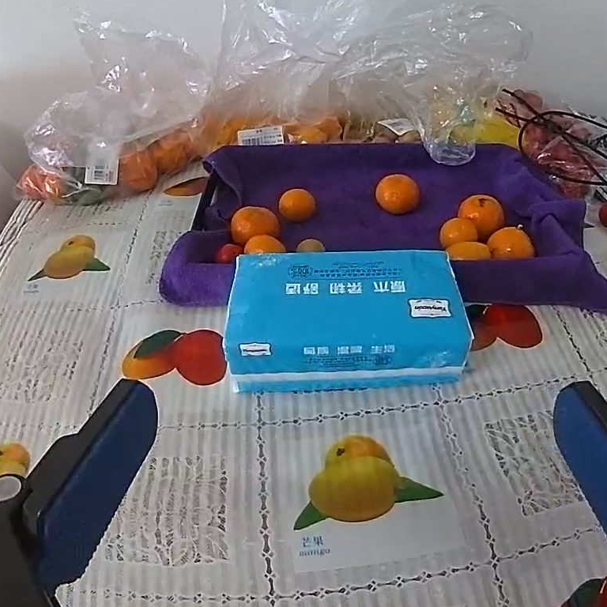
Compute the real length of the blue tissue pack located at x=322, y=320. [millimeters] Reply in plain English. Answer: Tip to tip, the blue tissue pack located at x=322, y=320 measures about 150 mm.
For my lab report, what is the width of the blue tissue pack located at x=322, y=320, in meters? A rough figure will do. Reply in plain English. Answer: The breadth of the blue tissue pack located at x=322, y=320 is about 0.09 m.
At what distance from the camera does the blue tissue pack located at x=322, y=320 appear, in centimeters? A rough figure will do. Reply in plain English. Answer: Along the camera's viewing axis, the blue tissue pack located at x=322, y=320 is 29 cm out.
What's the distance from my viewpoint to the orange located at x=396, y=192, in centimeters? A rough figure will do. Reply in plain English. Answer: Seen from the camera, the orange located at x=396, y=192 lies at a depth of 47 cm.
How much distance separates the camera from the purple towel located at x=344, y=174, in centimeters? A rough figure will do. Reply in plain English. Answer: Relative to the camera, the purple towel located at x=344, y=174 sits at a depth of 53 cm.
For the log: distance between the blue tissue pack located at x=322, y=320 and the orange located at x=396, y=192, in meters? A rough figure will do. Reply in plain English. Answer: The real-world distance between the blue tissue pack located at x=322, y=320 and the orange located at x=396, y=192 is approximately 0.21 m.
